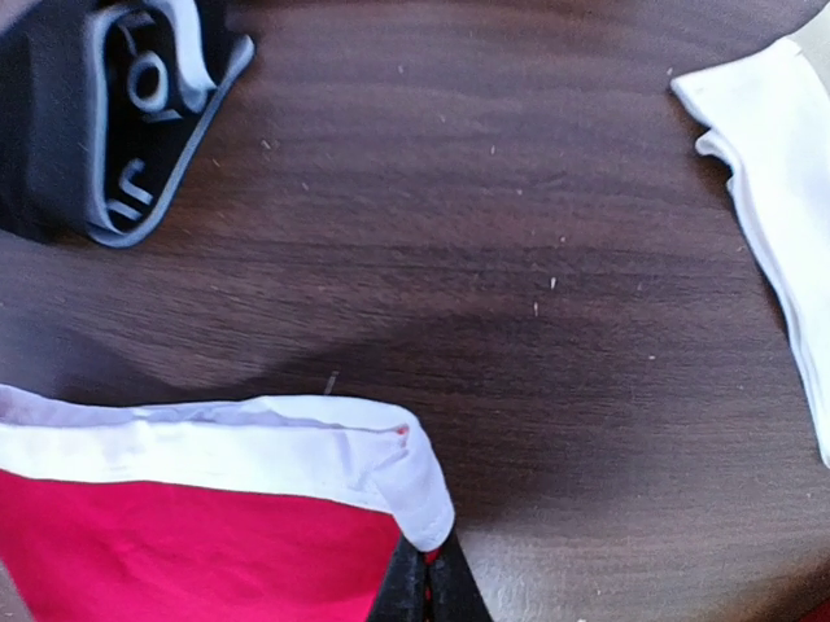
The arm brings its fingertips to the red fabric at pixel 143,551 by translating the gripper nine centimetres to the left, three centimetres down and one centimetre forward.
